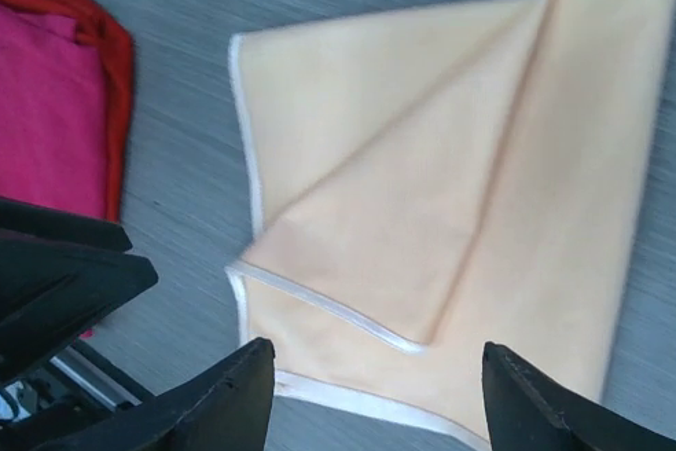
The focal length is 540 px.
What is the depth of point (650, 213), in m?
0.253
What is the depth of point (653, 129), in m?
0.244
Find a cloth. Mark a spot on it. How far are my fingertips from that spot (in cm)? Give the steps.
Where the fingertips would meet: pixel (375, 354), depth ≈ 14.9 cm
Cloth: pixel (448, 156), depth ≈ 28.8 cm
Forward = object depth − fingertip depth = 28.8 − 14.9 = 13.9 cm
Right of the fingertips ≈ 3.7 cm
Down from the fingertips ≈ -8.9 cm
Straight-line distance = √(forward² + right² + down²) = √(13.9² + 3.7² + (-8.9)²) = 16.9 cm
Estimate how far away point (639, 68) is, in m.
0.237
